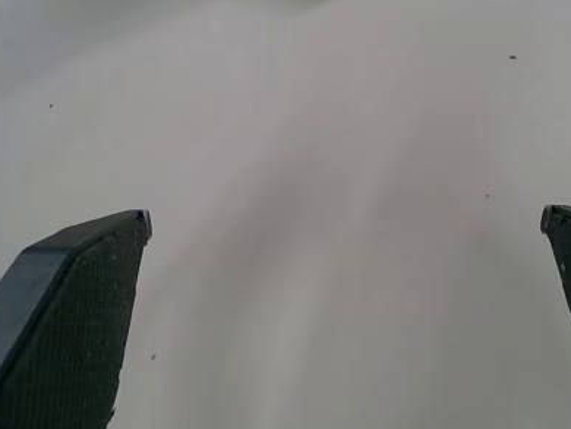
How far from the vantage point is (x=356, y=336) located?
162 millimetres

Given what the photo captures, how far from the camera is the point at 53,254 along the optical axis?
0.252ft

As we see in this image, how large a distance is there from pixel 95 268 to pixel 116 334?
0.041ft

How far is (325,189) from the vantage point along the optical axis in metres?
0.20

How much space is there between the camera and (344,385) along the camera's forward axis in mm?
153

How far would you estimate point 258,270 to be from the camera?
0.18 meters

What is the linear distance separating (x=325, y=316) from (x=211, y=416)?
0.04m

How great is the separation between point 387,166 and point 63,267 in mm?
146

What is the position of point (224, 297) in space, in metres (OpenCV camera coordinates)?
(-0.017, 0.024, 0.170)

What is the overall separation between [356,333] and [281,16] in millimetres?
171

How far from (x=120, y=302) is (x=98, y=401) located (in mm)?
16

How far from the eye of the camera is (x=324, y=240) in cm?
18.3

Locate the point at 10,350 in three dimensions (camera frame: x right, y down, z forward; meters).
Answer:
(-0.028, 0.014, 0.062)

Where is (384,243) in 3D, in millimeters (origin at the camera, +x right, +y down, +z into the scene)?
(31, 9, 181)

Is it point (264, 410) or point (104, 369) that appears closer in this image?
point (104, 369)

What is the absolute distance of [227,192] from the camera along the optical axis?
196 mm

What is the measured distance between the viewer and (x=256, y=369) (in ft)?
0.52

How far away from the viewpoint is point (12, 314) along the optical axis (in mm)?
67
